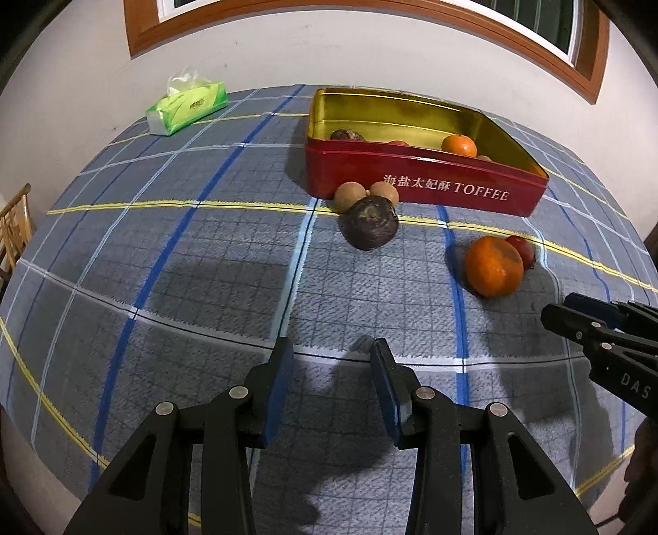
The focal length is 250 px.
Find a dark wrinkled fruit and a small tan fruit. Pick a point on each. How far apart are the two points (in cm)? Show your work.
Dark wrinkled fruit: pixel (369, 225), depth: about 15.5 cm
Small tan fruit: pixel (385, 190), depth: about 17.0 cm
Gap across the image: about 3.3 cm
Depth gap = 17.0 - 15.5 = 1.5 cm
Straight-line distance = sqrt(gap across the image^2 + depth gap^2) = sqrt(3.3^2 + 1.5^2) = 3.6 cm
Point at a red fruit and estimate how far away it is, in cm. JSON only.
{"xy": [524, 247], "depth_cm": 14.3}
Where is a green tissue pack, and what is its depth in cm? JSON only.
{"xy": [193, 97], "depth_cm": 29.5}
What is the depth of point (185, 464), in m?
0.052
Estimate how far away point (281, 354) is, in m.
0.100
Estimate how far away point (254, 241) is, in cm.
17.1
